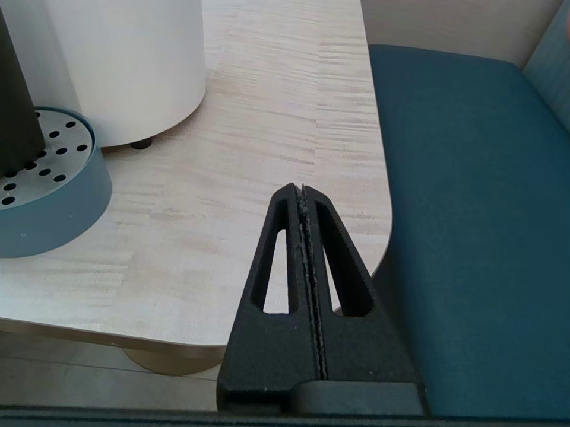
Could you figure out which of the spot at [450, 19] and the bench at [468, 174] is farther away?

spot at [450, 19]

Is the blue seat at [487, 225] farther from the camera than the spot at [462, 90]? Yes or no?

no

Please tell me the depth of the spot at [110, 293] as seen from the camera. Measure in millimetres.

245

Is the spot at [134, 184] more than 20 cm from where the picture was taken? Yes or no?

yes

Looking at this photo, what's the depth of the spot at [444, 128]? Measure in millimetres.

917

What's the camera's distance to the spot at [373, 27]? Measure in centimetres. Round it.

127

